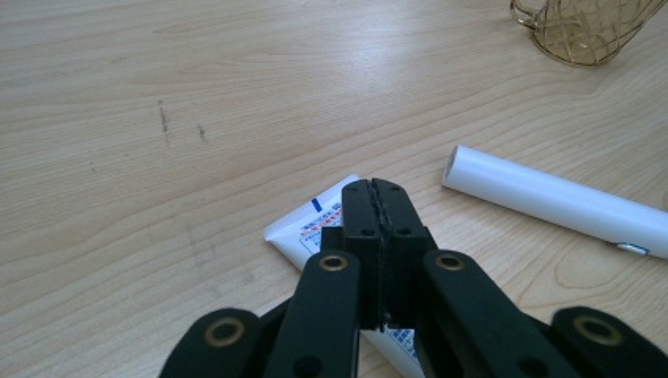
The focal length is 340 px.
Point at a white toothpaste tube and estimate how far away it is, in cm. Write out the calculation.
Pixel: (539, 194)
Edge pixels: (553, 222), (566, 182)
Apparent size = sqrt((566 - 553)**2 + (222 - 182)**2) = 42 px
Actual size ~ 2.3 cm
Distance = focal length * actual size / apparent size = 340 * 2.3 / 42 = 18.6 cm
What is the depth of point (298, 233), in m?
0.171
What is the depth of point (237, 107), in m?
0.230
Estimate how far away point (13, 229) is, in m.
0.173
